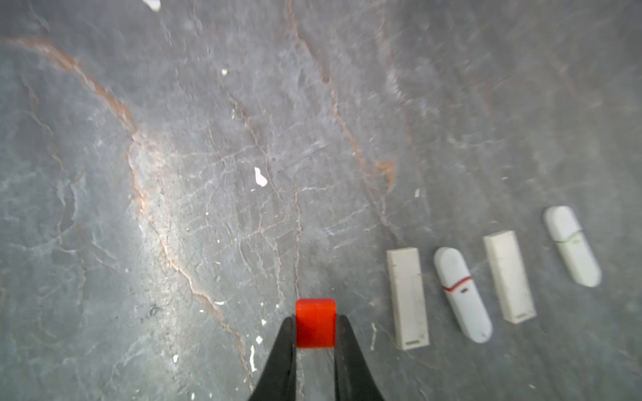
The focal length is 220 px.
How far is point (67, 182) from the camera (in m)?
0.121
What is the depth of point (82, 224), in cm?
12.1
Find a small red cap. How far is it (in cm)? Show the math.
Pixel: (315, 312)
Opposite edges: (296, 323), (335, 323)
Size in pixels = 335 - 296 = 39 px
Actual size ~ 1.6 cm
Distance = focal length * actual size / size in pixels = 220 * 1.6 / 39 = 9.0 cm
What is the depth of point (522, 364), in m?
0.157
